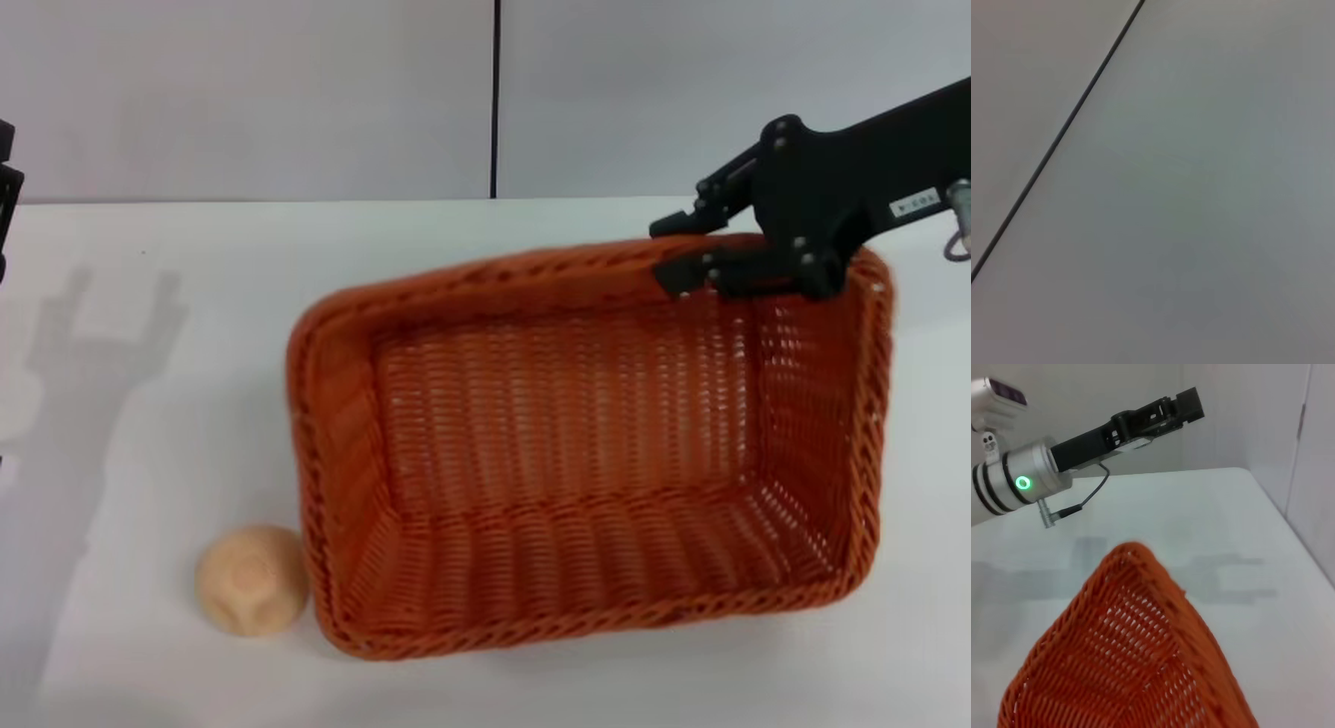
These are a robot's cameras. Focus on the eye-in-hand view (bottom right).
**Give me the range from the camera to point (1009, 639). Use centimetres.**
52.2 cm.

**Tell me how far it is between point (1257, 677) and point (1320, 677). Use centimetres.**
6.2 cm.

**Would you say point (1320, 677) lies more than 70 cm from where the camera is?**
No.

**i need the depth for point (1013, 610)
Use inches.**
22.2 in.

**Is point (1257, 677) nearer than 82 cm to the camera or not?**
Yes.

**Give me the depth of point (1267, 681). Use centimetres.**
46.3 cm.

